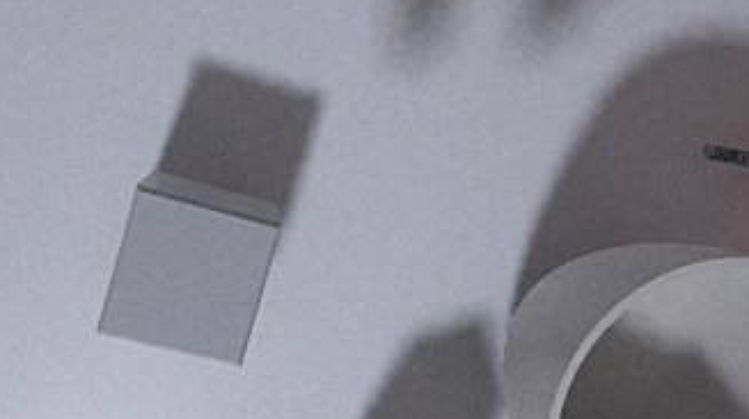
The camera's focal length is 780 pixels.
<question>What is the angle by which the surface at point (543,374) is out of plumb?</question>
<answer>3 deg</answer>
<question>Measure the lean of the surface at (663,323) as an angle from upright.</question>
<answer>90 deg</answer>
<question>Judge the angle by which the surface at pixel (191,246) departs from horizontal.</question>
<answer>0 deg</answer>
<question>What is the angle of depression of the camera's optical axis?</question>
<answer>77 deg</answer>
